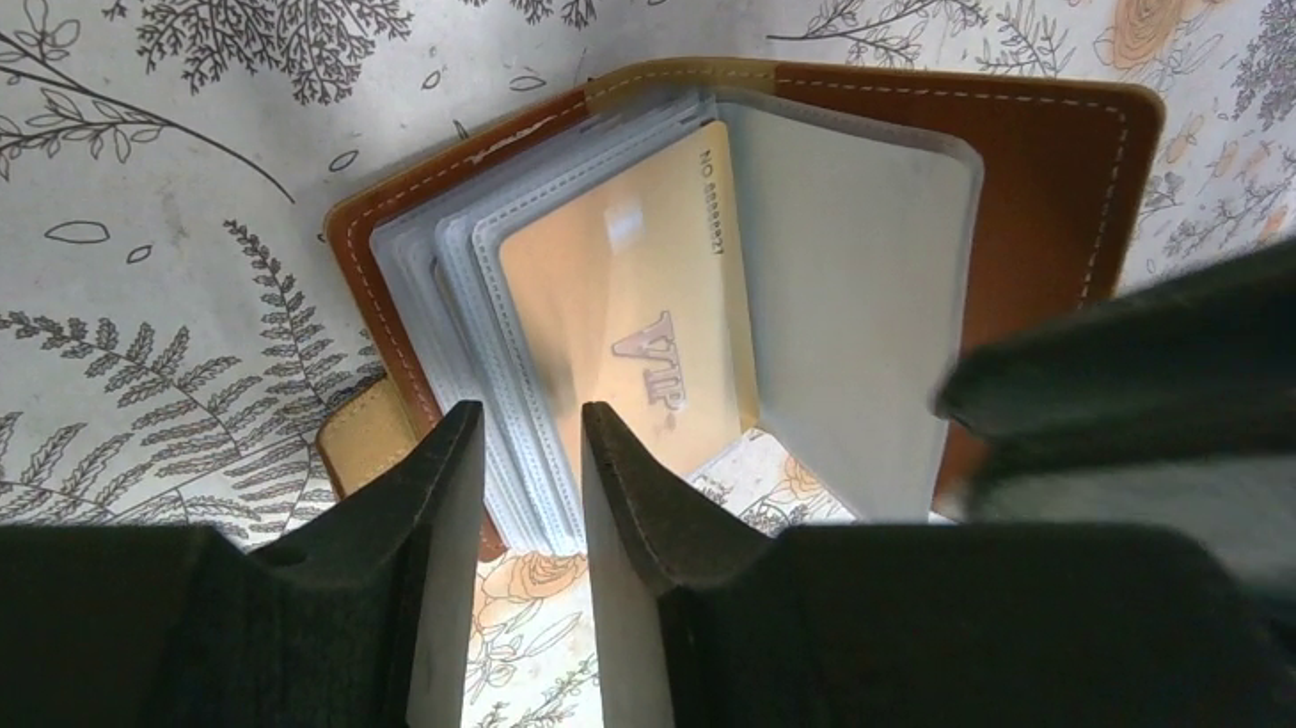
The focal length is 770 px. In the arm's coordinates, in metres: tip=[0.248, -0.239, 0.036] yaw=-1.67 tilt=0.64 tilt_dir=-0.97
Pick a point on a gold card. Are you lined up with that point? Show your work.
Gold card: at (625, 293)
Going straight down, the gripper lands at: (527, 397)
Offset right in the picture ≈ 0.023 m
Offset up in the picture ≈ 0.017 m
Picture right, in the arm's axes = (cos(yaw), sin(yaw)) = (cos(-1.67), sin(-1.67)) = (-0.099, -0.995)
Picture up, in the arm's axes = (-sin(yaw), cos(yaw)) = (0.995, -0.099)
Move = offset right × picture right + offset up × picture up = 0.023 × (-0.099, -0.995) + 0.017 × (0.995, -0.099) = (0.015, -0.025) m
Target = tip + move = (0.248, -0.239) + (0.015, -0.025) = (0.263, -0.264) m
Distance to move = √(0.015² + (-0.025)²) = 0.029 m
Lined up (within 0.02 m)? 0.029 ≥ 0.02, so no
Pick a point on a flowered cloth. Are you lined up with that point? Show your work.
Flowered cloth: at (146, 89)
Going straight down, the gripper lands at: (527, 397)
Offset right in the picture ≈ -0.053 m
Offset up in the picture ≈ 0.062 m
Picture right, in the arm's axes = (cos(yaw), sin(yaw)) = (cos(-1.67), sin(-1.67)) = (-0.099, -0.995)
Picture up, in the arm's axes = (-sin(yaw), cos(yaw)) = (0.995, -0.099)
Move = offset right × picture right + offset up × picture up = -0.053 × (-0.099, -0.995) + 0.062 × (0.995, -0.099) = (0.067, 0.047) m
Target = tip + move = (0.248, -0.239) + (0.067, 0.047) = (0.315, -0.192) m
Distance to move = √(0.067² + 0.047²) = 0.082 m
Lined up (within 0.02 m)? 0.082 ≥ 0.02, so no
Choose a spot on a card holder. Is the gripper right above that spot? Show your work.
Card holder: at (1069, 178)
Going straight down, the gripper lands at: (527, 397)
Offset right in the picture ≈ 0.063 m
Offset up in the picture ≈ 0.052 m
Picture right, in the arm's axes = (cos(yaw), sin(yaw)) = (cos(-1.67), sin(-1.67)) = (-0.099, -0.995)
Picture up, in the arm's axes = (-sin(yaw), cos(yaw)) = (0.995, -0.099)
Move = offset right × picture right + offset up × picture up = 0.063 × (-0.099, -0.995) + 0.052 × (0.995, -0.099) = (0.046, -0.068) m
Target = tip + move = (0.248, -0.239) + (0.046, -0.068) = (0.294, -0.307) m
Distance to move = √(0.046² + (-0.068)²) = 0.082 m
Lined up (within 0.02 m)? 0.082 ≥ 0.02, so no
